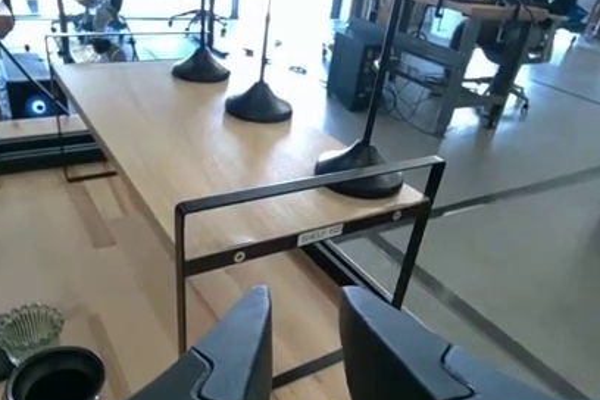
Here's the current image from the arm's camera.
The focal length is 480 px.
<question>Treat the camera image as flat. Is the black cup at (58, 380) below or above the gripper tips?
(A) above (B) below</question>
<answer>B</answer>
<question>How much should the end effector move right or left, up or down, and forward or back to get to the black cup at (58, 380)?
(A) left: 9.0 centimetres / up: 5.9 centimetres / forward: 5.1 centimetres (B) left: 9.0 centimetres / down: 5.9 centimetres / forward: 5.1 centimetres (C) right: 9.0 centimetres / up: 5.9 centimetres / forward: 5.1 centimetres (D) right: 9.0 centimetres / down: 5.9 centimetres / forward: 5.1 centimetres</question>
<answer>B</answer>
